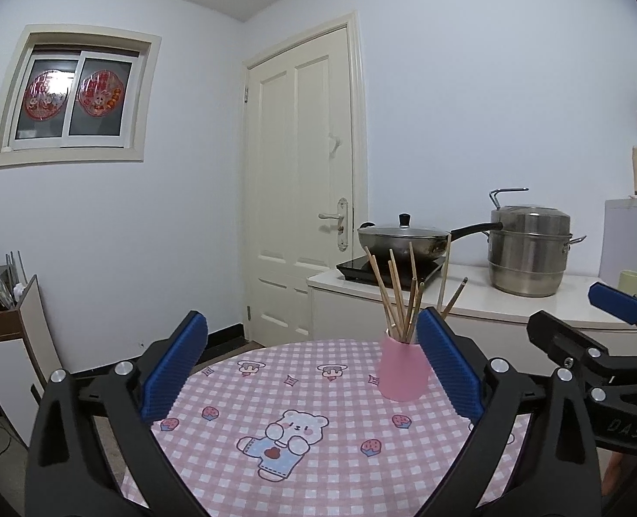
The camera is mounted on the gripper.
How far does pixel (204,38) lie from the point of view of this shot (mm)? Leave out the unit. 1289
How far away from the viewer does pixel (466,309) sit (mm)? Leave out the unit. 550
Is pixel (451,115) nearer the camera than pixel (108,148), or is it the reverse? pixel (451,115)
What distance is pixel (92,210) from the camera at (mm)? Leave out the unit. 1036
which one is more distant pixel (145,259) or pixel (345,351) pixel (145,259)
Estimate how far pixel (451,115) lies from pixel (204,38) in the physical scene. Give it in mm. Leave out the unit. 1721
